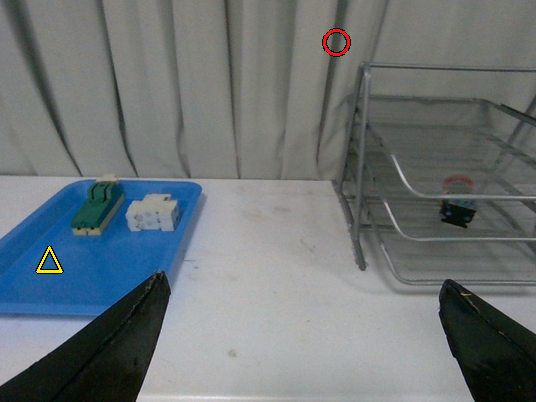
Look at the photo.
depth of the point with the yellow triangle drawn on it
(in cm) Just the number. 51.7
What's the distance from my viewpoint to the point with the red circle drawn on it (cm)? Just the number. 59.5
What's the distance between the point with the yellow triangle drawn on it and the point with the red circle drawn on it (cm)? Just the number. 60.2
